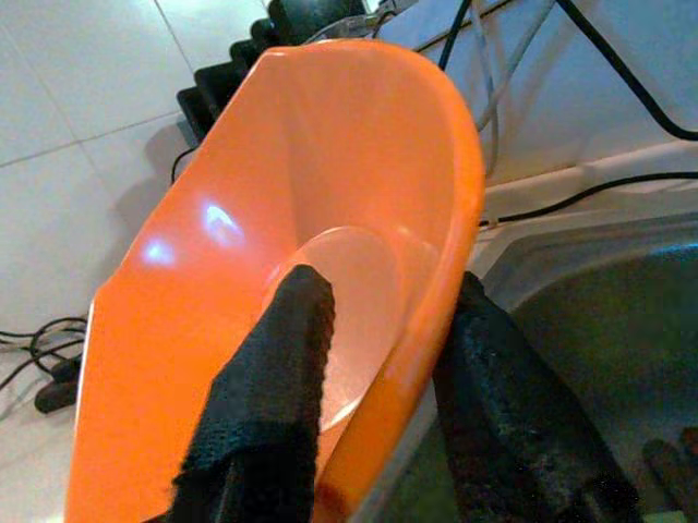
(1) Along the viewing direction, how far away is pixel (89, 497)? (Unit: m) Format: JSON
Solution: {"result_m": 0.166}
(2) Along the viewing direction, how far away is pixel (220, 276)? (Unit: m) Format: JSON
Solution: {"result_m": 0.239}
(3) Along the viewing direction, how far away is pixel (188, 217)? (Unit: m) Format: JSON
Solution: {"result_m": 0.241}
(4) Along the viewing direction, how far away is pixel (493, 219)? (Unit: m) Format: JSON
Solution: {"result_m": 0.468}
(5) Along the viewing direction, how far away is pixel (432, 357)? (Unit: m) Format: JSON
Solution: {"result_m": 0.074}
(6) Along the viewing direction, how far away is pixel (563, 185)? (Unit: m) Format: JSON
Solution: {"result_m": 0.422}
